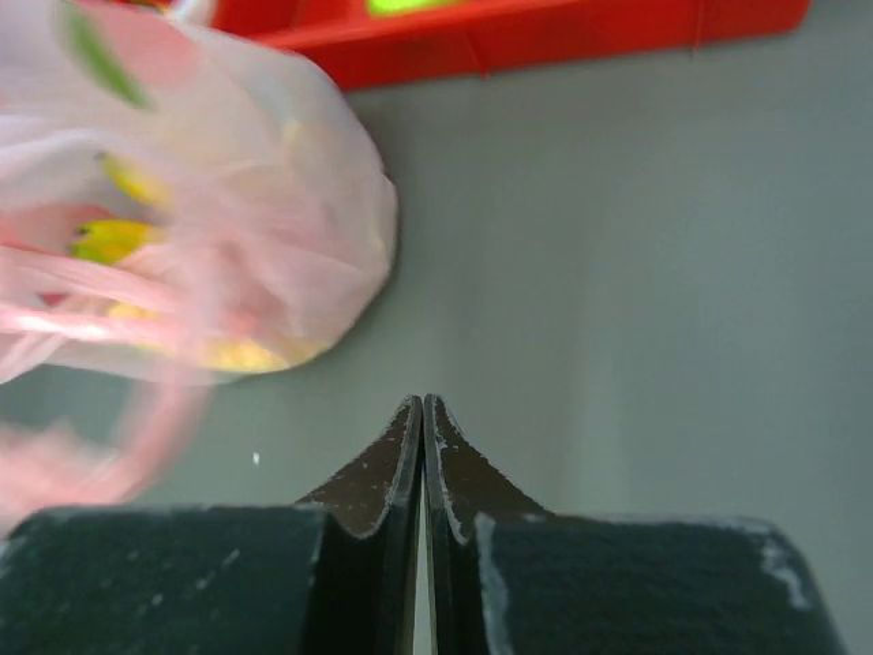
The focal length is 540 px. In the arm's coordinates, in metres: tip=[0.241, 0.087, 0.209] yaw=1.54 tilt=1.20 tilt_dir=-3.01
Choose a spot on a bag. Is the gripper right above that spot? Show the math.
Bag: at (270, 212)
Where the gripper would land: (545, 455)
Offset right in the picture ≈ -0.124 m
Offset up in the picture ≈ 0.124 m
Picture right, in the arm's axes = (cos(yaw), sin(yaw)) = (cos(1.54), sin(1.54)) = (0.031, 1.000)
Picture up, in the arm's axes = (-sin(yaw), cos(yaw)) = (-1.000, 0.031)
Move = offset right × picture right + offset up × picture up = -0.124 × (0.031, 1.000) + 0.124 × (-1.000, 0.031) = (-0.128, -0.120) m
Goal = tip + move = (0.241, 0.087) + (-0.128, -0.120) = (0.113, -0.033) m
Distance to move = √((-0.128)² + (-0.120)²) = 0.175 m
Lined up (within 0.02 m)? 0.175 ≥ 0.02, so no
